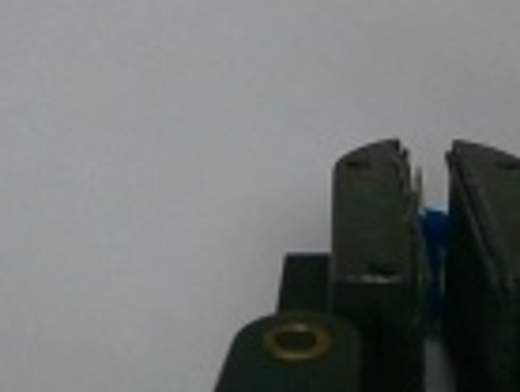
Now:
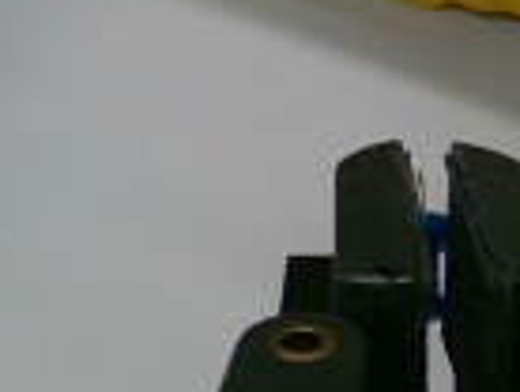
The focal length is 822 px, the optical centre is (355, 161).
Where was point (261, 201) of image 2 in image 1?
out of view
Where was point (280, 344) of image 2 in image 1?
on the gripper
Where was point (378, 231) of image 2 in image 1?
on the gripper
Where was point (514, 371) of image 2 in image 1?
on the gripper
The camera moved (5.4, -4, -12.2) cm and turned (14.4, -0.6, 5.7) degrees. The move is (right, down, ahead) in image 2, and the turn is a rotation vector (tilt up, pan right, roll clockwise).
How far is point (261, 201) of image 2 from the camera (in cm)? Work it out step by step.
In image 1: out of view, so can't triangulate
Estimated depth ≈ 28.7 cm
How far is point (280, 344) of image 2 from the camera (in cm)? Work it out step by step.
In image 1: it moves with the camera, so can't triangulate
Estimated depth ≈ 7.0 cm
